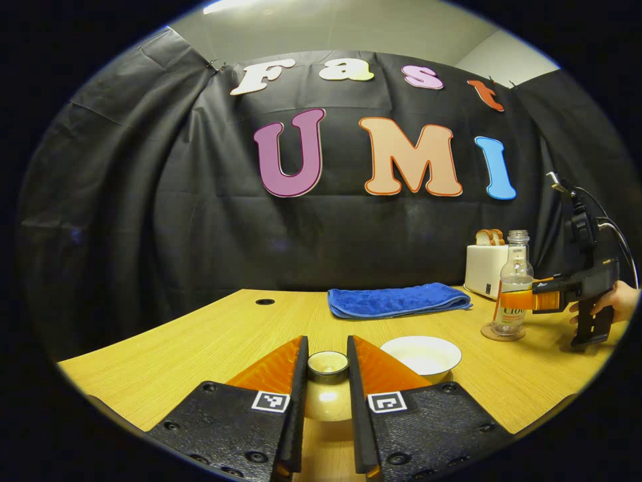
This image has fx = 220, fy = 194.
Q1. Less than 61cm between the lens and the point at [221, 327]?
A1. yes

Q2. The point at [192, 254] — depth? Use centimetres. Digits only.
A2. 62.3

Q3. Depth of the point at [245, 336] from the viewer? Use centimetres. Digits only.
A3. 32.9

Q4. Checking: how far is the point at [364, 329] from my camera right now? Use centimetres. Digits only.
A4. 36.8

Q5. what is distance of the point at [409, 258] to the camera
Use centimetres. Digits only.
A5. 62.4

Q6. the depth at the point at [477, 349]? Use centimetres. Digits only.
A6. 21.7

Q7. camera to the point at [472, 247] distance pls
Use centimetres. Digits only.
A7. 54.6

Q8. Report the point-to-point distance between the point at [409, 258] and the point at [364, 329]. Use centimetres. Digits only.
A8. 34.6

